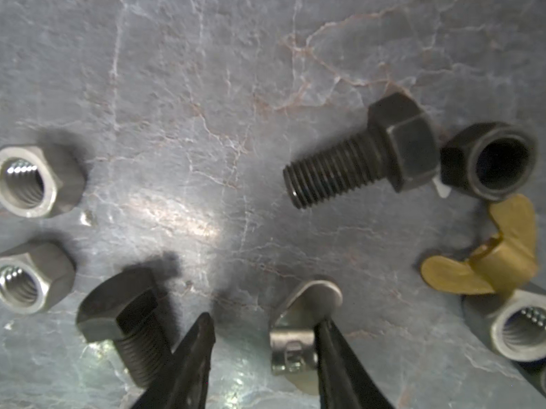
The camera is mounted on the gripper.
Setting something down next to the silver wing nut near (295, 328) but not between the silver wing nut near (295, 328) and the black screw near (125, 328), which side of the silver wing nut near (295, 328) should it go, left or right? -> right
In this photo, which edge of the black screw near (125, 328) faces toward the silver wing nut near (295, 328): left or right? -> right
